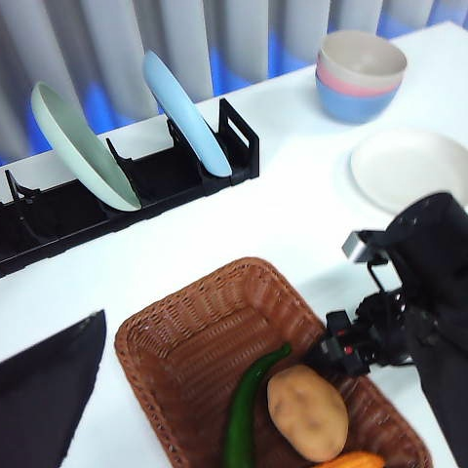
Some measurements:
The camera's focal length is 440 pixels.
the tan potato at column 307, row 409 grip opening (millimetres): 88
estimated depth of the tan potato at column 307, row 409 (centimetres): 40.0
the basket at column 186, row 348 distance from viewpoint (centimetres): 52.2
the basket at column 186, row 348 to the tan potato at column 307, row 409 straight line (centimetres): 17.9
